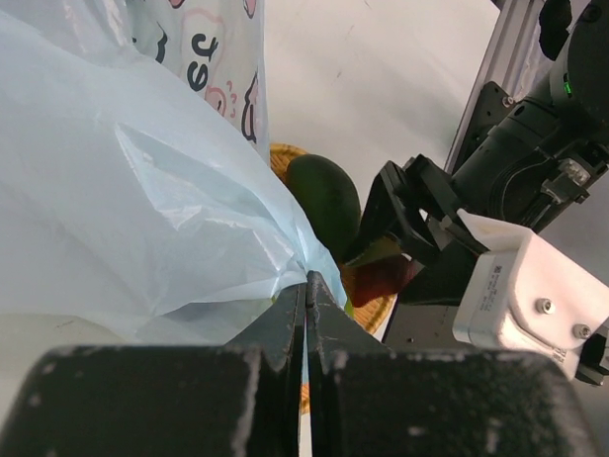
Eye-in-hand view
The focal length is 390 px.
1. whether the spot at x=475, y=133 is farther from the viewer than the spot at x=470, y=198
Yes
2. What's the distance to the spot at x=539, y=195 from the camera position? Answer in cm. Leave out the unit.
20.0
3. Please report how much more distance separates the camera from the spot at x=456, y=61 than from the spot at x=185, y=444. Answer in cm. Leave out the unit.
45.9
